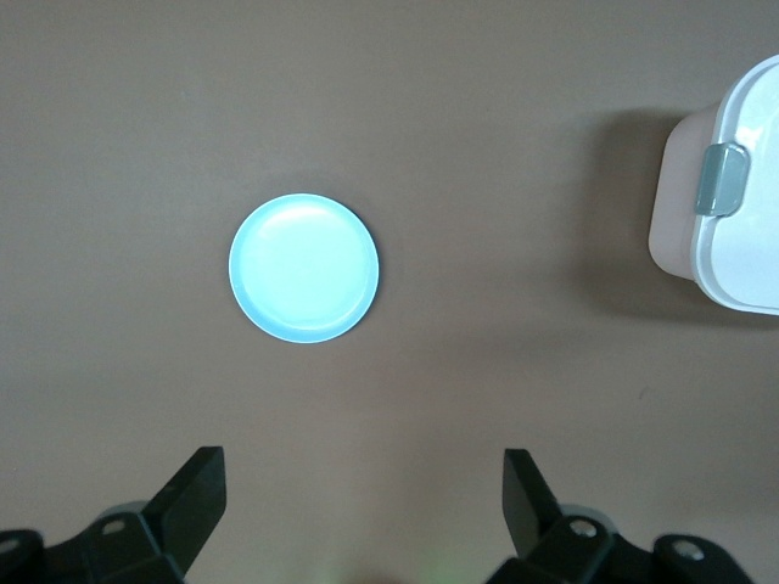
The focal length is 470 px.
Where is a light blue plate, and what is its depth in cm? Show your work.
Position in the image: (304, 260)
Edges: (229, 268), (377, 268)
Span in pixels = 377 - 229 = 148 px
Actual span ~ 18.5 cm
Distance from the camera = focal length * actual span / span in pixels = 470 * 18.5 / 148 = 58.8 cm
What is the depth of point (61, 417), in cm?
63.8
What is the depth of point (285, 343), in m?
0.619
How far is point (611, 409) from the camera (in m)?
0.632
